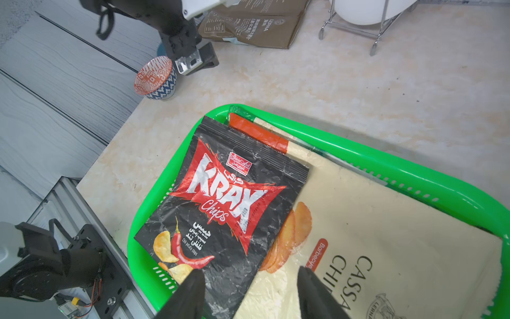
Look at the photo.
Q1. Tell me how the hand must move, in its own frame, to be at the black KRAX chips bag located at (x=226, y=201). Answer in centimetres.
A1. 3.2 centimetres to the left, 4.4 centimetres down and 11.9 centimetres forward

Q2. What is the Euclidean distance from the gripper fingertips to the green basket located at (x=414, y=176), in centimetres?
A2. Approx. 18.2 centimetres

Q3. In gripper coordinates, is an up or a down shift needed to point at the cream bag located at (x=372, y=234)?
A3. Down

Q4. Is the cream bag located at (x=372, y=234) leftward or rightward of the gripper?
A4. Right

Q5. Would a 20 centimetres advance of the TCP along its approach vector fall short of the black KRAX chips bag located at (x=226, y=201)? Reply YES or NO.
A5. NO

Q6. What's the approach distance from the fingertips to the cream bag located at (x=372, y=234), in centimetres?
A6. Approx. 6.0 centimetres

